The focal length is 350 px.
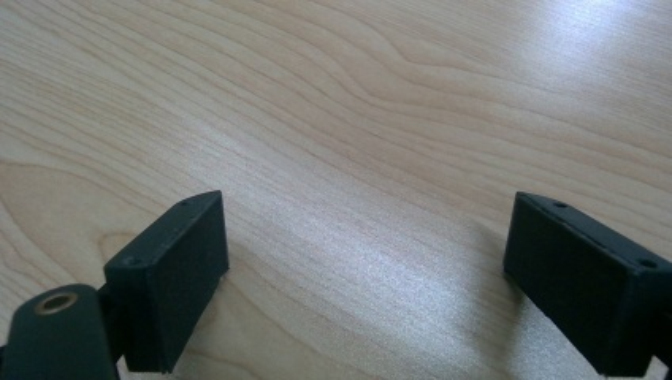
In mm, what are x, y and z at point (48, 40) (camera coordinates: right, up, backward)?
(-124, 65, -148)

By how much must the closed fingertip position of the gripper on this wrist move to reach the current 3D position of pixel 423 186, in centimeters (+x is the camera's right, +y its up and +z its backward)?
(2.0, 0.8, -0.1)

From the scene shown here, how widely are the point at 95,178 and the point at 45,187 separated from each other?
0.053 ft

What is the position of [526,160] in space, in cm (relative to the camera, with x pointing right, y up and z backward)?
(6.6, 1.0, -11.8)

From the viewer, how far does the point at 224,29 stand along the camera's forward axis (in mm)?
151

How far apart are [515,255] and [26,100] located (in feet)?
0.582

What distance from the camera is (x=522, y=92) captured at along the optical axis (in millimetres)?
133

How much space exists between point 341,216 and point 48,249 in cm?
8.9

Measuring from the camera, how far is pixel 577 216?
73 mm

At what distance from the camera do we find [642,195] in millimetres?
112

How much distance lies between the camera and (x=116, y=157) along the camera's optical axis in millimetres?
119

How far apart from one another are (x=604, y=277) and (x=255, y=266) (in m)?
0.082

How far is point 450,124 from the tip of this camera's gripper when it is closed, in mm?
47

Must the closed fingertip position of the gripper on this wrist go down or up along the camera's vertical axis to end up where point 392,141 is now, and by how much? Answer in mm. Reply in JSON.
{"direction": "up", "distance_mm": 23}

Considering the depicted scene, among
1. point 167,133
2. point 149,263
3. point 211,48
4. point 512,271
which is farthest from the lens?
point 211,48

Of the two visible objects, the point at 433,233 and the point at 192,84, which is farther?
the point at 192,84

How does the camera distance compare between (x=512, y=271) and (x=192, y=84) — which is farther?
(x=192, y=84)

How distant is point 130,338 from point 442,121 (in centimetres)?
11.3

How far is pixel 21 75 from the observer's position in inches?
5.43

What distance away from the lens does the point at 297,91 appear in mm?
133

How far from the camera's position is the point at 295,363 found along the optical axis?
8.9cm

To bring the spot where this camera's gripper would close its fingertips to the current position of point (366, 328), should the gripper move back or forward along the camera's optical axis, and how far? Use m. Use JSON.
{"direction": "back", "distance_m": 0.020}

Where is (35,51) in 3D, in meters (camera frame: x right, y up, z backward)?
(-0.127, 0.058, -0.145)

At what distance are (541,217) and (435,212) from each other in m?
0.036

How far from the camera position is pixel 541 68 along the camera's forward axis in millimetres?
139

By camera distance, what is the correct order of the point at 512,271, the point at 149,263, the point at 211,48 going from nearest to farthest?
the point at 149,263 < the point at 512,271 < the point at 211,48

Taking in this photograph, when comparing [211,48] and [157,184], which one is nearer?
[157,184]
